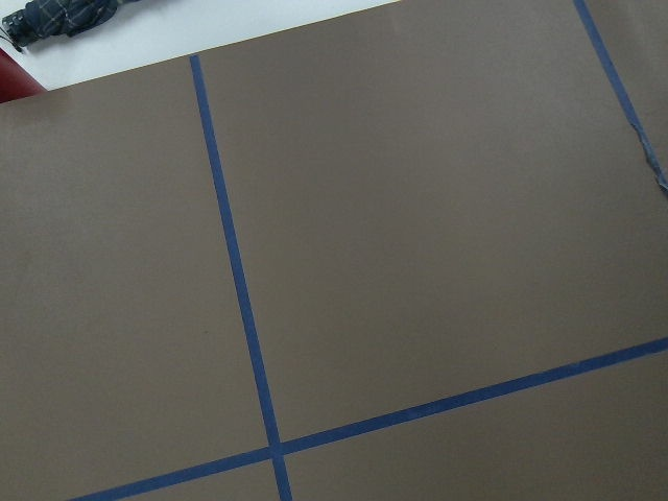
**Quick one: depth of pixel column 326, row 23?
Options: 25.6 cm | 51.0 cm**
51.0 cm

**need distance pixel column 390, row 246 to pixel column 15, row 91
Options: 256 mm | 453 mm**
453 mm

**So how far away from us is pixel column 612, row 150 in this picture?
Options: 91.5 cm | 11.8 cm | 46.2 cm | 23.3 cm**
46.2 cm

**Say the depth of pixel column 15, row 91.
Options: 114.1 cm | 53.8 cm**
53.8 cm

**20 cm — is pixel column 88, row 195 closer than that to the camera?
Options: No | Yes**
No

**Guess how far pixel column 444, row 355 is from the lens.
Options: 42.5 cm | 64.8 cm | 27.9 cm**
42.5 cm

